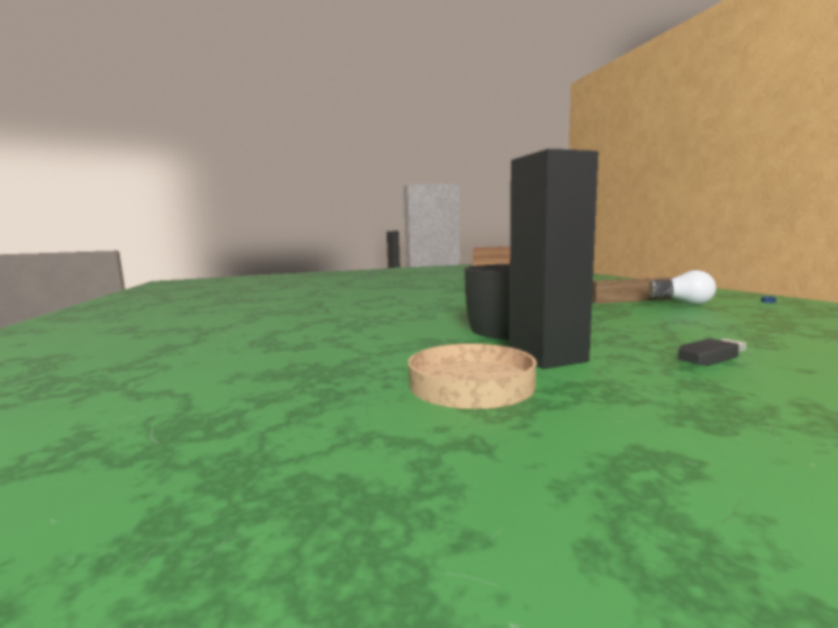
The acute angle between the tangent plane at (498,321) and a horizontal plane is 81°.
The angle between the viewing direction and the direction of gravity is 79°.
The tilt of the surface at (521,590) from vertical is 90°.
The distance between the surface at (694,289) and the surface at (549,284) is 23.9 cm.
